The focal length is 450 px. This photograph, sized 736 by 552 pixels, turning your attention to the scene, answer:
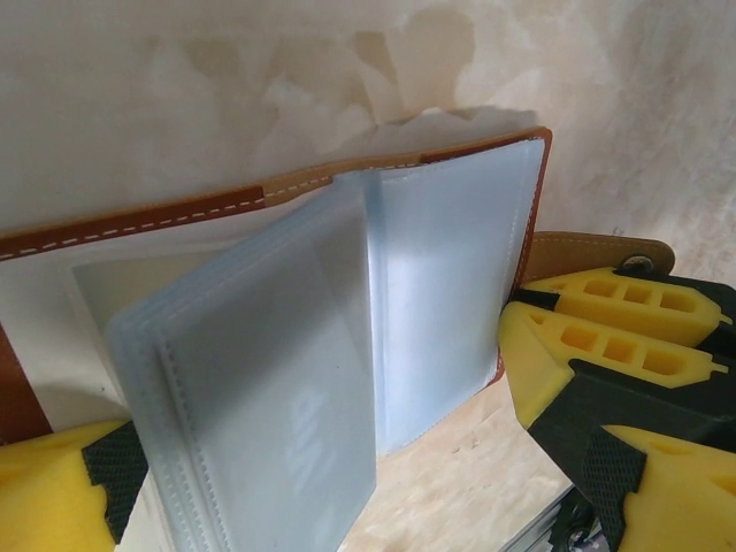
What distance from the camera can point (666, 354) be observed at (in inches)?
5.18

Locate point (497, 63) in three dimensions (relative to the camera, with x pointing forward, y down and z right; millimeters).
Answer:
(126, -61, 38)

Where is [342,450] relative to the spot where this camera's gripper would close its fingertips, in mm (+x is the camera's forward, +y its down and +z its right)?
(32, 13, -6)

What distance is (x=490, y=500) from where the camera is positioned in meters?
0.25

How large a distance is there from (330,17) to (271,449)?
0.306 feet

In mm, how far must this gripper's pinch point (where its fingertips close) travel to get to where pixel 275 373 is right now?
24

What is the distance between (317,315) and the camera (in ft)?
0.34

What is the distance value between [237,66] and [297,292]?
0.149 feet

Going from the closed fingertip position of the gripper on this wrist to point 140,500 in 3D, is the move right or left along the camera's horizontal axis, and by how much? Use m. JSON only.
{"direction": "left", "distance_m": 0.048}

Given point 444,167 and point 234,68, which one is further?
point 444,167

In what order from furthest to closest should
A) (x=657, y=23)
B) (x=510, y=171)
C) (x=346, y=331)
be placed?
(x=657, y=23) > (x=510, y=171) > (x=346, y=331)

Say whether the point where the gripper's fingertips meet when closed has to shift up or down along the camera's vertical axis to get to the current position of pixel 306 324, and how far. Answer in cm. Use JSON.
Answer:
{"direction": "up", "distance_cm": 2.4}

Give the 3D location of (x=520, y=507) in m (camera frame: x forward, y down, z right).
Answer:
(0.288, 0.146, 0.103)

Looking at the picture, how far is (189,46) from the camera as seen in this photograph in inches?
3.06

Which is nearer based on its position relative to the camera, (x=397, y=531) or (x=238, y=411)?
(x=238, y=411)

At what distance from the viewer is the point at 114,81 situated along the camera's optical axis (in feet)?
0.24

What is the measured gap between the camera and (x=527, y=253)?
0.545 feet

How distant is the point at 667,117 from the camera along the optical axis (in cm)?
21.0

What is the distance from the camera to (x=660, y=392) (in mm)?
119

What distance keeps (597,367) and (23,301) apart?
0.454 ft

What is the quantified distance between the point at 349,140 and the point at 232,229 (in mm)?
34

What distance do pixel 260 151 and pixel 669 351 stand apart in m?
0.13

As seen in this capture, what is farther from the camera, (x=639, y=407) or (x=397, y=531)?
(x=397, y=531)

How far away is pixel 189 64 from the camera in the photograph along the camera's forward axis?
7.9cm

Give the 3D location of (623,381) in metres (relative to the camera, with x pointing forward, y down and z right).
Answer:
(0.124, 0.028, 0.073)

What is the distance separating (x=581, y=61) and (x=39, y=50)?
0.15 m

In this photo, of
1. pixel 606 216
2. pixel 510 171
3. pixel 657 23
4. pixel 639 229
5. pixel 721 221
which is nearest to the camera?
pixel 510 171
